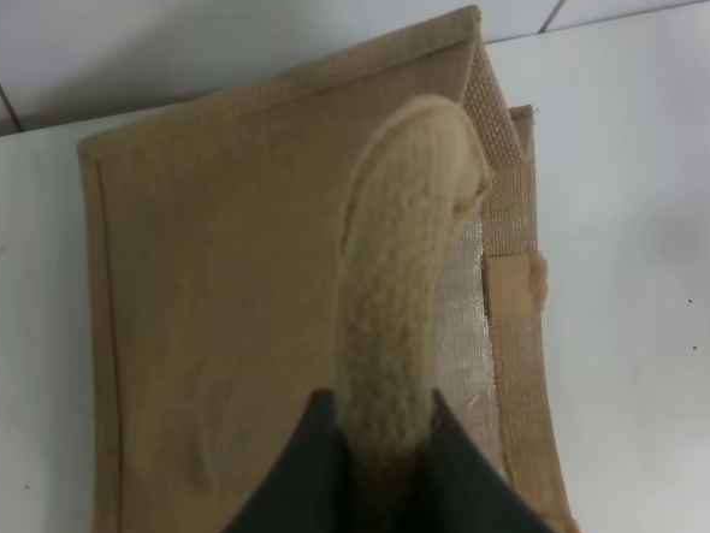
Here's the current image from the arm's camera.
larger camera distance the point at (x=54, y=259) or the point at (x=605, y=404):
The point at (x=605, y=404).
camera range to the point at (x=679, y=122):
58.8 centimetres.
the point at (x=104, y=495) depth estimate:
41.5 centimetres.
the point at (x=674, y=161) distance from lens:
58.0 centimetres.
